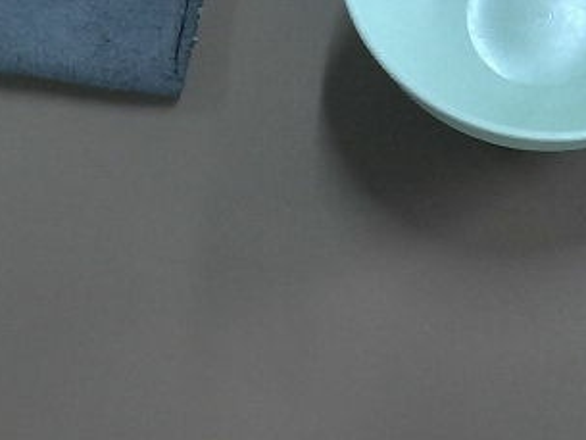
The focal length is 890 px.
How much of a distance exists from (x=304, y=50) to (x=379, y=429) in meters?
0.142

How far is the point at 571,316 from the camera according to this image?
295 mm

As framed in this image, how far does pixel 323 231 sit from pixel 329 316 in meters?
0.031

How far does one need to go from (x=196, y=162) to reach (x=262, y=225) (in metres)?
0.035

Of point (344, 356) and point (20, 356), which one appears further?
point (20, 356)

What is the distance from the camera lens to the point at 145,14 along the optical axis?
1.119ft

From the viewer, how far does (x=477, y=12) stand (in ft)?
1.053

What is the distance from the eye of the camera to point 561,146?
26.2cm

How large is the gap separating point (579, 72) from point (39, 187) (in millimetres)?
201

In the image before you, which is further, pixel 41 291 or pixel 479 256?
pixel 41 291

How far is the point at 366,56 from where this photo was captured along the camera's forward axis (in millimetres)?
333

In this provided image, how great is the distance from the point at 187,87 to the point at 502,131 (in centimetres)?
13.4

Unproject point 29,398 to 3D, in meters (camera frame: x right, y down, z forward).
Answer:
(-0.092, 0.063, 0.325)

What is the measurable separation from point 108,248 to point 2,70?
3.09 inches

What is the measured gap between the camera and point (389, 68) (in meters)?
0.268

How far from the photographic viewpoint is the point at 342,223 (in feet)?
1.045

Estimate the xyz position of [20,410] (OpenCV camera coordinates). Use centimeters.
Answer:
(-9.5, 6.7, 32.5)

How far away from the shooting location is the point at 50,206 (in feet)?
1.120

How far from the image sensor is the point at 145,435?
0.314 m

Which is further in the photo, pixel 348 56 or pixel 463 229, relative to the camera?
pixel 348 56

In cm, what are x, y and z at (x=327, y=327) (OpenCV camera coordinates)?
(1.2, 3.8, 31.1)
